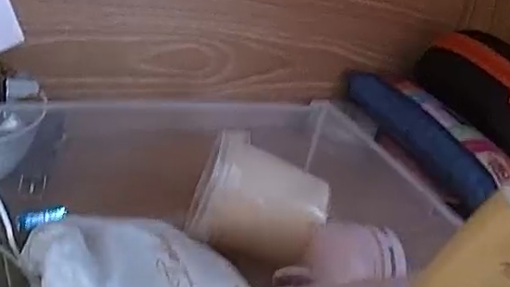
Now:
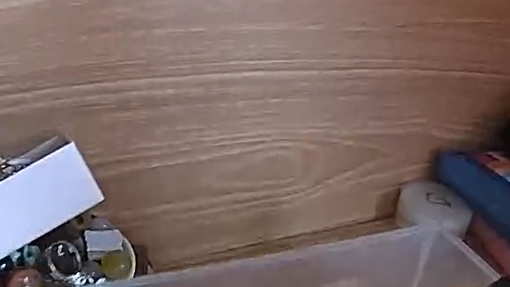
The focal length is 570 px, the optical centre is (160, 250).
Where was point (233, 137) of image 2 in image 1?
[152, 24]
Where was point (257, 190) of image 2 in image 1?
[171, 78]
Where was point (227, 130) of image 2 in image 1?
[148, 17]
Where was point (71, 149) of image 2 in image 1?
out of view
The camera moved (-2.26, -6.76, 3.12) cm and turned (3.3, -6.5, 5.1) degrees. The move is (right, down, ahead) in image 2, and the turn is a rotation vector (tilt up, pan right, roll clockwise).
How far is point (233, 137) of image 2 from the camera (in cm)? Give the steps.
In image 1: (152, 24)
Lens distortion: too large to triangulate
Depth: about 36.6 cm
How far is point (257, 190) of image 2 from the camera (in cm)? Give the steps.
In image 1: (171, 78)
Lens distortion: too large to triangulate
Depth: about 39.5 cm
